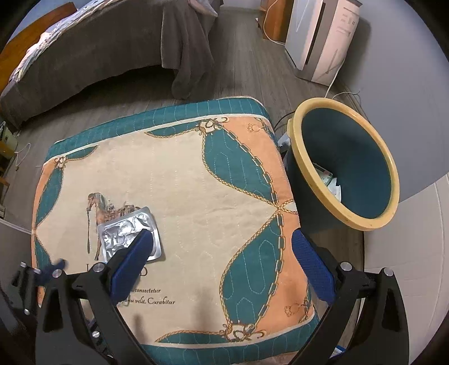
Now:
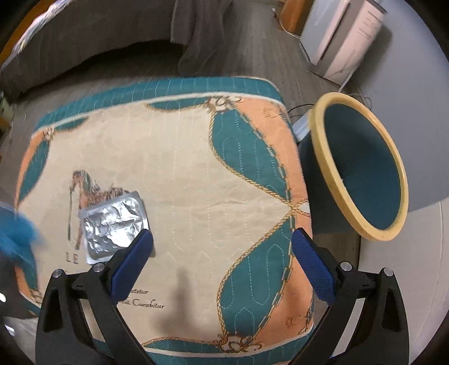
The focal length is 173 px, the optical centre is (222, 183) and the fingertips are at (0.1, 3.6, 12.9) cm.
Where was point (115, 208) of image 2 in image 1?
[129, 222]
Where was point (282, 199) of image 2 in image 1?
[268, 201]
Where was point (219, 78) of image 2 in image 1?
[207, 102]
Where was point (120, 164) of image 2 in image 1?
[130, 185]
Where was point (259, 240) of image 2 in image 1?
[251, 237]
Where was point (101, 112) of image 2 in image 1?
[108, 142]
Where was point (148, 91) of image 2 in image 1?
[146, 120]
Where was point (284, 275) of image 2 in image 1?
[277, 267]
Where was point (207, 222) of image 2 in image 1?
[206, 226]
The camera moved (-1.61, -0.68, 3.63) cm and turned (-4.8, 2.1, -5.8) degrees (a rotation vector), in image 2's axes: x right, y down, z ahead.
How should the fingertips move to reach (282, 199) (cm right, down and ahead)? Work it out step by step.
In image 1: (268, 201)
Lens distortion: too large to triangulate
Depth: about 18.0 cm
Right of the camera: about 6.6 cm
Down from the camera: about 1.7 cm
From the fingertips = (right, down, depth) - fingertips = (6.6, 1.7, 18.0) - (0.1, 3.6, 12.9) = (6.5, -1.9, 5.1) cm
Between the fingers? no
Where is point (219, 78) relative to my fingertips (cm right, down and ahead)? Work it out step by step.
In image 1: (207, 102)
Lens distortion: large, but it has little effect on this depth
With the camera's turn undone = (207, 102) rotated by (4.8, -2.1, 5.8) degrees = (209, 82)
Parallax in x = 209 - 219 = -10 px
Pixels from centre = 209 - 222 = -13 px
Depth = (focal length * move right - pixels from centre * move ahead) / parallax = (173 * (-1.61) - (-13) * 3.63) / (-10) = (-278.53 - (-47.19)) / (-10) = -231.34 / (-10) = 23.1 cm
Right of the camera: about -0.4 cm
Down from the camera: about -16.1 cm
From the fingertips = (right, down, depth) - fingertips = (-0.4, -16.1, 23.1) - (0.1, 3.6, 12.9) = (-0.5, -19.7, 10.2) cm
Between the fingers? no
